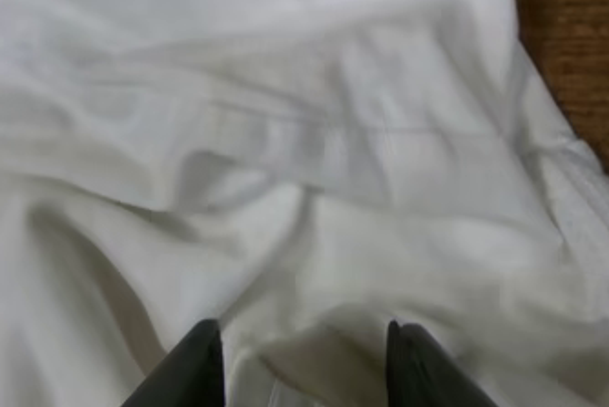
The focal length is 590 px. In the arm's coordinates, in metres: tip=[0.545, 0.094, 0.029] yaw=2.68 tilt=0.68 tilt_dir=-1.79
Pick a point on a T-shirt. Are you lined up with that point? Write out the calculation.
T-shirt: at (148, 103)
Where the gripper would land if lowered straight down: (348, 328)
Gap right in the image ≈ -0.045 m
Gap up in the image ≈ 0.049 m
Image right, in the arm's axes = (cos(yaw), sin(yaw)) = (cos(2.68), sin(2.68)) = (-0.895, 0.445)
Image up, in the arm's axes = (-sin(yaw), cos(yaw)) = (-0.445, -0.895)
Move = gap right · image right + gap up · image up = -0.045 · (-0.895, 0.445) + 0.049 · (-0.445, -0.895) = (0.018, -0.064) m
Target = tip + move = (0.545, 0.094) + (0.018, -0.064) = (0.563, 0.030) m
Distance to move = √(0.018² + (-0.064)²) = 0.066 m
Lined up (within 0.02 m)? 0.066 ≥ 0.02, so no
